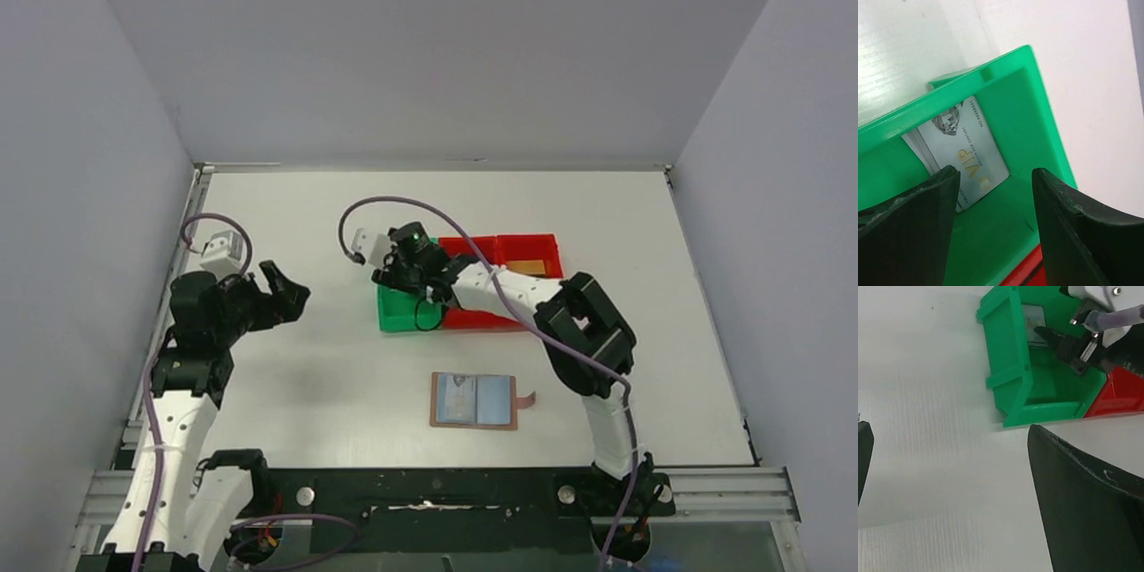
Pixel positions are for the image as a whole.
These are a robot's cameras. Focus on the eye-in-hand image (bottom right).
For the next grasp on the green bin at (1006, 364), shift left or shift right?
Right

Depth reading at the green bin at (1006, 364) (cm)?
34.3 centimetres

